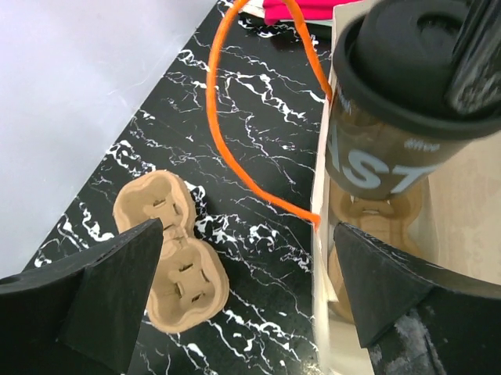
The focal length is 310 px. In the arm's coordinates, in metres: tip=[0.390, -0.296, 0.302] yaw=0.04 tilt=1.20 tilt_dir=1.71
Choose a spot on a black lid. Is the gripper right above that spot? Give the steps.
Black lid: at (387, 108)
Going straight down, the gripper lands at: (305, 269)
Offset right in the picture ≈ 0.066 m
Offset up in the picture ≈ 0.045 m
Picture right, in the arm's axes = (cos(yaw), sin(yaw)) = (cos(0.04), sin(0.04)) = (0.999, 0.040)
Picture up, in the arm's axes = (-sin(yaw), cos(yaw)) = (-0.040, 0.999)
Move = offset right * picture right + offset up * picture up = 0.066 * (0.999, 0.040) + 0.045 * (-0.040, 0.999) = (0.064, 0.048) m
Target = tip + move = (0.390, -0.296) + (0.064, 0.048) = (0.454, -0.248) m
Distance to move = sqrt(0.064^2 + 0.048^2) = 0.080 m
Lined up (within 0.02 m)? 0.080 >= 0.02, so no
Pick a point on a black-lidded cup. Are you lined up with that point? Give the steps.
Black-lidded cup: at (395, 130)
Going straight down, the gripper lands at: (305, 269)
Offset right in the picture ≈ 0.071 m
Offset up in the picture ≈ 0.039 m
Picture right, in the arm's axes = (cos(yaw), sin(yaw)) = (cos(0.04), sin(0.04)) = (0.999, 0.040)
Picture up, in the arm's axes = (-sin(yaw), cos(yaw)) = (-0.040, 0.999)
Move = offset right * picture right + offset up * picture up = 0.071 * (0.999, 0.040) + 0.039 * (-0.040, 0.999) = (0.069, 0.042) m
Target = tip + move = (0.390, -0.296) + (0.069, 0.042) = (0.459, -0.254) m
Distance to move = sqrt(0.069^2 + 0.042^2) = 0.081 m
Lined up (within 0.02 m)? 0.081 >= 0.02, so no
